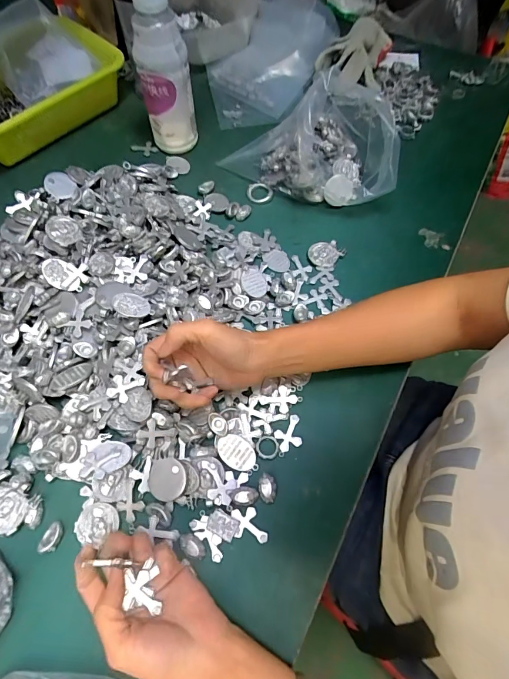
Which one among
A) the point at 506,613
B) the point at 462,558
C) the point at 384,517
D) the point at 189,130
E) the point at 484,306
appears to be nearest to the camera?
the point at 506,613

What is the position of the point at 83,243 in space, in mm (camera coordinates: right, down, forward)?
(-203, -113, 456)

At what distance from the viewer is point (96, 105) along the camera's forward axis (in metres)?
0.608

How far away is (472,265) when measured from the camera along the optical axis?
153.8cm

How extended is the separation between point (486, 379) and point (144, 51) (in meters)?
0.521

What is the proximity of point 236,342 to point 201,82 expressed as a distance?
0.570 m

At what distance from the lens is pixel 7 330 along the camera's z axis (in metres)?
0.422

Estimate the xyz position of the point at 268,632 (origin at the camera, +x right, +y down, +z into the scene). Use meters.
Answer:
(0.012, 0.249, 0.327)

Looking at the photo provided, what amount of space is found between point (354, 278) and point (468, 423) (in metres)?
0.280

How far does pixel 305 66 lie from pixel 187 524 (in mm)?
741

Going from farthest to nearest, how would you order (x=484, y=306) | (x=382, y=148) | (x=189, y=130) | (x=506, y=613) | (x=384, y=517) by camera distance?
(x=189, y=130) > (x=382, y=148) > (x=384, y=517) > (x=484, y=306) > (x=506, y=613)

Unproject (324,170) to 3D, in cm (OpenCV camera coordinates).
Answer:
(9.8, -23.8, 54.3)

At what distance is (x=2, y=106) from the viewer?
611 mm

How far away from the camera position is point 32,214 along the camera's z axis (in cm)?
49.5

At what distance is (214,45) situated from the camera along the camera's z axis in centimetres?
69.7

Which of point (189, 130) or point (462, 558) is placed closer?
point (462, 558)

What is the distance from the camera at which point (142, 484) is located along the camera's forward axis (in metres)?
0.371

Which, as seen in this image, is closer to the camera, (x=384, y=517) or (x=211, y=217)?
(x=384, y=517)

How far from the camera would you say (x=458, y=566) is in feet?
0.744

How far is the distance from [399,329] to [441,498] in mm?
166

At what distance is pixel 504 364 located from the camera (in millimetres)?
265

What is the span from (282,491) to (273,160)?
44.0cm
